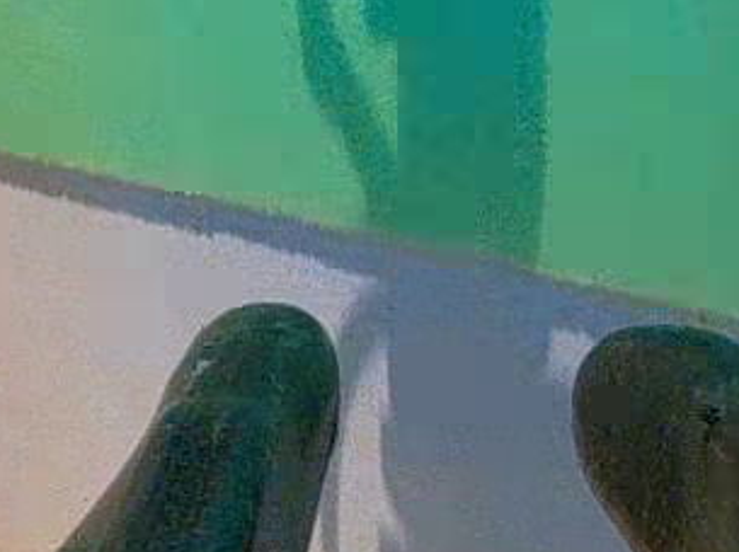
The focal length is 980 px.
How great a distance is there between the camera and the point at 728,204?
0.26 meters

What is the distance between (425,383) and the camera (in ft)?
1.19

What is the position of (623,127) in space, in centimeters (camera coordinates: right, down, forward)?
(6.7, -3.9, 25.8)

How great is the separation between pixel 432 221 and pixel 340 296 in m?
0.06

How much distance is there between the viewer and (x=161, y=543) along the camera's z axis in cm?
6.4

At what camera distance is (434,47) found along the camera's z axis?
0.27 metres

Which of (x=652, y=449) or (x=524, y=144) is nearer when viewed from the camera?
(x=652, y=449)

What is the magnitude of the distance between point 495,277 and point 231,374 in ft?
0.76

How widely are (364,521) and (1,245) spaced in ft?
0.68

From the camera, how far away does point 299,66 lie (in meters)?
0.30

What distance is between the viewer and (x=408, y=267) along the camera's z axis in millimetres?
327

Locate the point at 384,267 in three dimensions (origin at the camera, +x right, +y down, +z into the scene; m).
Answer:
(0.005, -0.003, 0.334)

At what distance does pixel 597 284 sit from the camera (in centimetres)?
29.0

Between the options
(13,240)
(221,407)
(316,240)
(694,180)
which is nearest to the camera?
(221,407)

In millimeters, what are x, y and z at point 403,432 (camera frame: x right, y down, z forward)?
(13, 62, 387)

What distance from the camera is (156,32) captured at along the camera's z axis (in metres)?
0.32

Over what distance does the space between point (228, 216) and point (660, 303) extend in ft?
0.52

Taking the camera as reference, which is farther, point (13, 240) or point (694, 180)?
point (13, 240)

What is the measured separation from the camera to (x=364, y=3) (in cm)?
27.5

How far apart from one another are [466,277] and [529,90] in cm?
7.3

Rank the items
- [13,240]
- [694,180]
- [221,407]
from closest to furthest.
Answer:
1. [221,407]
2. [694,180]
3. [13,240]

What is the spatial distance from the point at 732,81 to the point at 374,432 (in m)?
0.21
